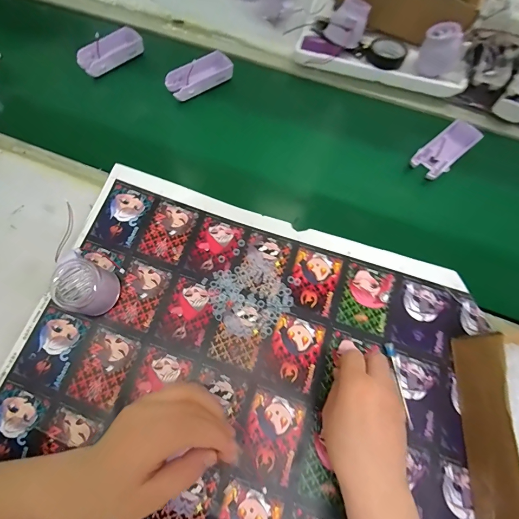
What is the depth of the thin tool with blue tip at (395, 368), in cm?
35.2
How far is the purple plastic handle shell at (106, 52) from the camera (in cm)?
56.0
